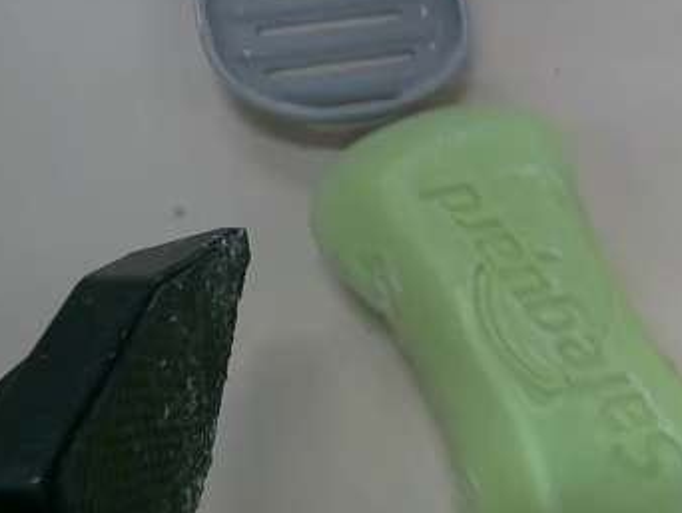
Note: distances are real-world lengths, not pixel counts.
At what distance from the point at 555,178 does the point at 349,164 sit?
3.3 centimetres

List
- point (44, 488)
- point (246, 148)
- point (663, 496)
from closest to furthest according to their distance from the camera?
point (44, 488), point (663, 496), point (246, 148)

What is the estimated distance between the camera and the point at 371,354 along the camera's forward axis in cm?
12.8

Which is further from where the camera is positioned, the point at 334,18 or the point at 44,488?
the point at 334,18

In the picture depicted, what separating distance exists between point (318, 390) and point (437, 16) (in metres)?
0.080

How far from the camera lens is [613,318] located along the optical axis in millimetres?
111

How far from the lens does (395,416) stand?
0.124 metres

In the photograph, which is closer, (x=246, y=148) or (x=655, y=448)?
(x=655, y=448)

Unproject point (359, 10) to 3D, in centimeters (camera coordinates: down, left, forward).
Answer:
(-5.0, -0.4, 15.7)

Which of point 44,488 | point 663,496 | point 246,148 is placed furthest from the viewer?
point 246,148

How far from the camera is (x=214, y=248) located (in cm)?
9.4

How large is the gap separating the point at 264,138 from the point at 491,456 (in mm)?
72

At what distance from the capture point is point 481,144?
122 mm

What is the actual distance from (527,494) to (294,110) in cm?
7.8

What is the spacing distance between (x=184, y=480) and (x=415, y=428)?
0.048 metres

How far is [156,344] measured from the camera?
0.076 metres

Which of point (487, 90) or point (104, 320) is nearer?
point (104, 320)

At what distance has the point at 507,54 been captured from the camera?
15.5 cm

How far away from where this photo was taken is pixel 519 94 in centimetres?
15.0

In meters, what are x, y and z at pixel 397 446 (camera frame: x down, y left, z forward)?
(0.029, -0.009, 0.121)

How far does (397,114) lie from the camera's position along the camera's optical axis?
146 mm

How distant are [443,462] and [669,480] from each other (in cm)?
3.4

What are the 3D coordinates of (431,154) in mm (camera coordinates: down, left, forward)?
(-16, -14, 120)
